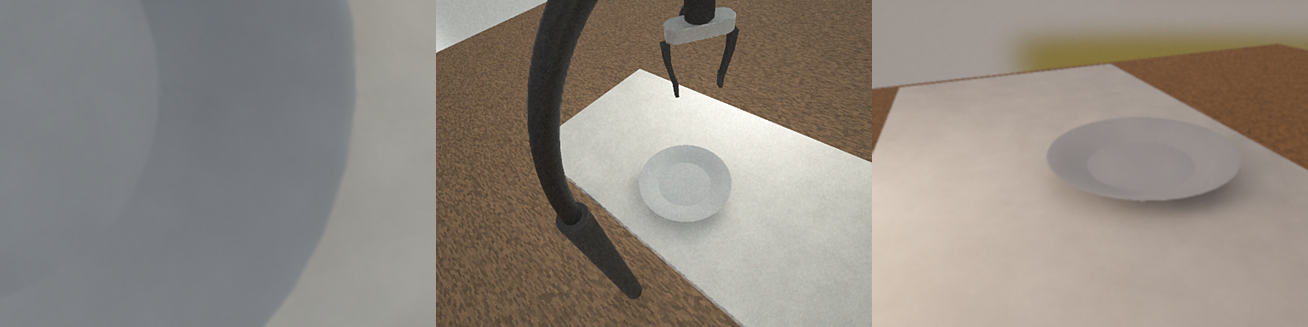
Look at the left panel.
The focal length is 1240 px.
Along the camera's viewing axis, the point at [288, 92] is 36 centimeters out.
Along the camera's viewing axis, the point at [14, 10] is 35 centimeters out.
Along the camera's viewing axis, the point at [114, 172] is 37 centimeters out.
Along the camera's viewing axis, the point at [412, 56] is 37 centimeters out.
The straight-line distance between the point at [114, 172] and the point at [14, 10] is 6 centimeters.
